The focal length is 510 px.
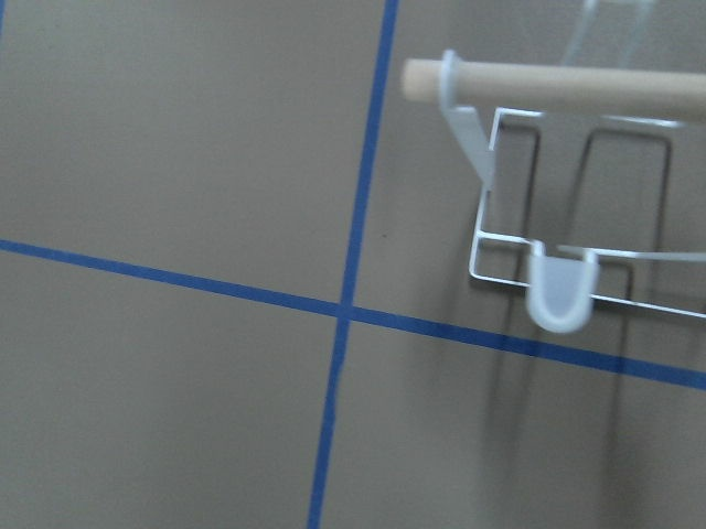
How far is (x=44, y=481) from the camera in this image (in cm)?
45.3

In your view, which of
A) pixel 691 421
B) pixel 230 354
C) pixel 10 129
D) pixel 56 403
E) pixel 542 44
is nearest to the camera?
pixel 691 421

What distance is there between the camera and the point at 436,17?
344 millimetres

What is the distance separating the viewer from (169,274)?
413 mm

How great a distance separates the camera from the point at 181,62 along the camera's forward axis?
415mm

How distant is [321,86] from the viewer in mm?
371

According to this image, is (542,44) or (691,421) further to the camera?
(542,44)

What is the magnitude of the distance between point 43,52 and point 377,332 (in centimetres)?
40.7

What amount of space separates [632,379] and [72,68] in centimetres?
50.7

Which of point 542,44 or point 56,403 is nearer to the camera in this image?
point 542,44

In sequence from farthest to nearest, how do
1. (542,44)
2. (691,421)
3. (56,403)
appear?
(56,403), (542,44), (691,421)

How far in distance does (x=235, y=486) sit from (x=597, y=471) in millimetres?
253

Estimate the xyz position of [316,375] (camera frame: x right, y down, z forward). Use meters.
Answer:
(-0.028, 0.081, 0.367)

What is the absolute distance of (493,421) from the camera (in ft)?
1.062

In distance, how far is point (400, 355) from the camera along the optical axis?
346 millimetres

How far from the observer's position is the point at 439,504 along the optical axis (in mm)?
334

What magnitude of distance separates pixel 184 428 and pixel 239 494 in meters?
0.068

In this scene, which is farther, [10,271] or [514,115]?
[10,271]

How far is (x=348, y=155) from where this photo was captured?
36.3 cm

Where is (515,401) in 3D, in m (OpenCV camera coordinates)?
(0.101, 0.087, 0.319)

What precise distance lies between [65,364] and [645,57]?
19.58 inches

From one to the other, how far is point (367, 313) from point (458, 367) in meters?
0.071

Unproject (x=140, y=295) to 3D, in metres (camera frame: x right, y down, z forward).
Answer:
(-0.177, 0.027, 0.422)
